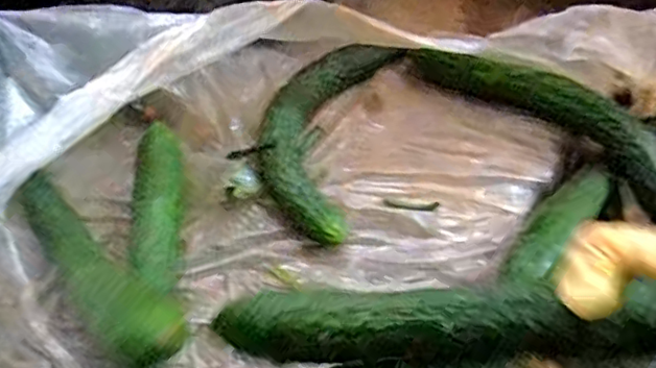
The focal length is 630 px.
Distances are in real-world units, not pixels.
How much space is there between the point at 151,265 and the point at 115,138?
5.73 inches

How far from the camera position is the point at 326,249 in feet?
1.55

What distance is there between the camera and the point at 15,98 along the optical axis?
1.529 ft

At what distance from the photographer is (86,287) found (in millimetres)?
373

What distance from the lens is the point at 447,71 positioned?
1.834ft

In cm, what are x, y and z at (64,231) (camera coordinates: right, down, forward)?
(-18.1, 3.3, 43.3)

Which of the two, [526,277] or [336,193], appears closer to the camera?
[526,277]

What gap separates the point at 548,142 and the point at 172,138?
12.26 inches

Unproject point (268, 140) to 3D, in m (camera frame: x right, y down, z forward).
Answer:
(-0.046, -0.034, 0.496)

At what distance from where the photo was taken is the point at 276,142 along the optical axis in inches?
19.50

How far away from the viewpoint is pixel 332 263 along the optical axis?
0.47 metres

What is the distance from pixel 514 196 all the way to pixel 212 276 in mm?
241

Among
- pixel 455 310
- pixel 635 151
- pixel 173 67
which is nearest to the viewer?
pixel 455 310

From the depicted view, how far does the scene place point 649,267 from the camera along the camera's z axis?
273 mm

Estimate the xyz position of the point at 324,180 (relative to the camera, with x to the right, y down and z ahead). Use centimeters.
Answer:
(-0.3, -0.2, 49.3)

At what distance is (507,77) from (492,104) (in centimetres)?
2.7

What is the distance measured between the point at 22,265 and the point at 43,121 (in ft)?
0.38

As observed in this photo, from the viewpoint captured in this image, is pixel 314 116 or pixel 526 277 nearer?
pixel 526 277

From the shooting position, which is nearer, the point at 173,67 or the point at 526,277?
the point at 526,277

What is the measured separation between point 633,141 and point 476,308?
293 millimetres

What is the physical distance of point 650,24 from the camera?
0.45 metres

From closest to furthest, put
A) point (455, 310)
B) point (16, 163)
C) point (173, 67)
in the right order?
point (455, 310) → point (16, 163) → point (173, 67)

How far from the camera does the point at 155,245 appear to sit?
436mm
